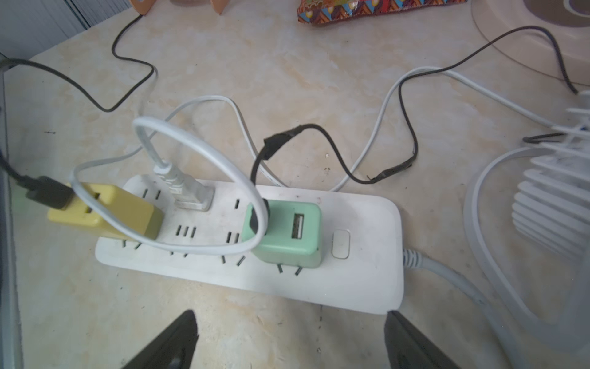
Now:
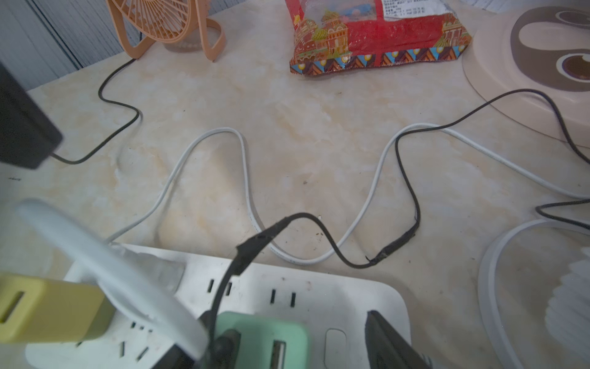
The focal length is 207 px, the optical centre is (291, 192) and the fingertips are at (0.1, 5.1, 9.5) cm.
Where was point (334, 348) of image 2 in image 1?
[340, 242]
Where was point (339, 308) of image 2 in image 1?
[344, 215]
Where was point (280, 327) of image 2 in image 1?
[299, 205]
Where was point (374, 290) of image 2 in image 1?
[374, 202]
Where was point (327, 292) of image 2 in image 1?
[334, 204]
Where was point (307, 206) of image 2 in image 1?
[316, 146]
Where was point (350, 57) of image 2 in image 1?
[358, 3]
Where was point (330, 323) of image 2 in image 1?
[337, 226]
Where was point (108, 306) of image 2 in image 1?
[157, 216]
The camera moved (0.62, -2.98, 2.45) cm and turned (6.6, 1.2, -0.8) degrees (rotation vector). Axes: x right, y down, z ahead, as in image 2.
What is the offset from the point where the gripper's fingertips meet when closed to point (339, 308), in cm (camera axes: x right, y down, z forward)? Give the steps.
Match in image 1: (344, 215)
Lens distortion: small, but non-square pixels can throw off triangulation
Depth ≈ 12.2 cm
Right of the camera ≈ 2.8 cm
Down from the camera ≈ 6.3 cm
Offset = (right, down, depth) - fingertips = (2.8, 6.3, 12.2) - (0.1, 5.1, 9.5) = (2.7, 1.2, 2.7) cm
Between the fingers? no
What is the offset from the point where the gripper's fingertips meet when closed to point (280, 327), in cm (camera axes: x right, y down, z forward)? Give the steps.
Match in image 1: (299, 205)
Lens distortion: small, but non-square pixels can throw off triangulation
Depth ≈ 8.3 cm
Right of the camera ≈ -0.4 cm
Down from the camera ≈ 5.0 cm
Offset = (right, down, depth) - fingertips = (-0.4, 5.0, 8.3) - (0.1, 5.1, 9.5) = (-0.5, -0.1, -1.2) cm
Between the fingers? yes
